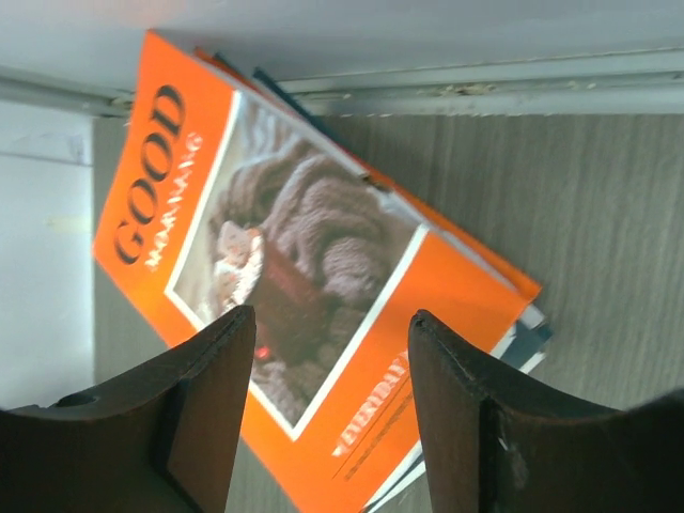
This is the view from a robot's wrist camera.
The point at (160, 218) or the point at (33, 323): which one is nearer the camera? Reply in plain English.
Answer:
Between the point at (160, 218) and the point at (33, 323), the lens is nearest to the point at (160, 218).
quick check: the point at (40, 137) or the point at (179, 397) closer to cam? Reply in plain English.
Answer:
Comparing the point at (40, 137) and the point at (179, 397), the smaller distance from the camera belongs to the point at (179, 397).
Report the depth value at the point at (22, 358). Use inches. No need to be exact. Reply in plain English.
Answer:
Seen from the camera, the point at (22, 358) lies at a depth of 20 inches.
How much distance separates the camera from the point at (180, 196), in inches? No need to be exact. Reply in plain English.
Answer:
The distance between the lens and the point at (180, 196) is 11 inches.
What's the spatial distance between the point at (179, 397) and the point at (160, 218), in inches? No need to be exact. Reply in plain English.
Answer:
Going straight from the point at (179, 397) to the point at (160, 218) covers 10 inches.
